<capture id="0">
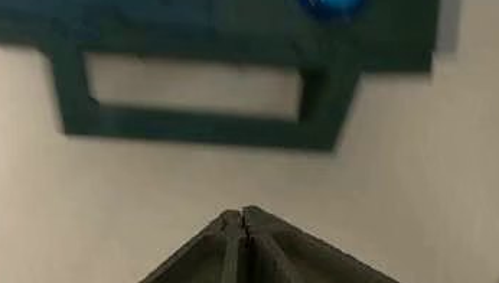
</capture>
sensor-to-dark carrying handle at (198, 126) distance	27.1 cm.
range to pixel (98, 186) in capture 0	34.4 cm.
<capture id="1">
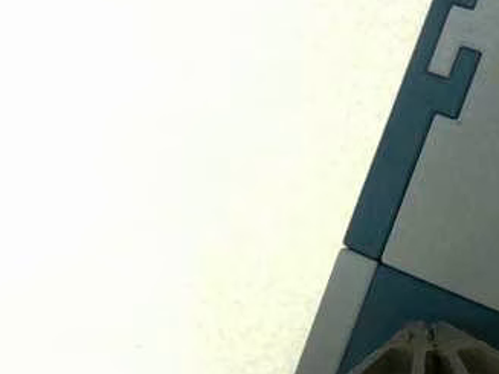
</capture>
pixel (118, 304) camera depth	29.9 cm.
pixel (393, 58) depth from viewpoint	24.7 cm.
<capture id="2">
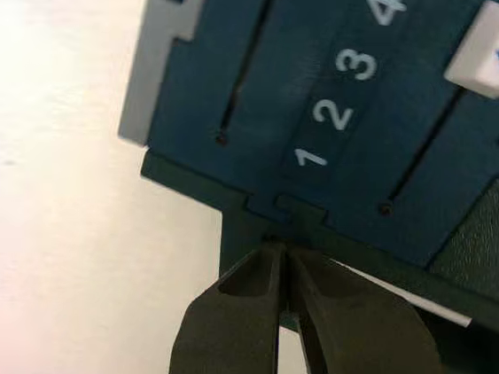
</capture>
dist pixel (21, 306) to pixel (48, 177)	12.5 cm.
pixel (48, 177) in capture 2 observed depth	23.8 cm.
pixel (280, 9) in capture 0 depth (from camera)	26.4 cm.
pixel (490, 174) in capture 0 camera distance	38.6 cm.
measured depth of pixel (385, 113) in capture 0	37.1 cm.
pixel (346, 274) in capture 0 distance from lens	9.9 cm.
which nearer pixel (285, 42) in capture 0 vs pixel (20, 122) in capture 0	Pixel (285, 42) in capture 0.
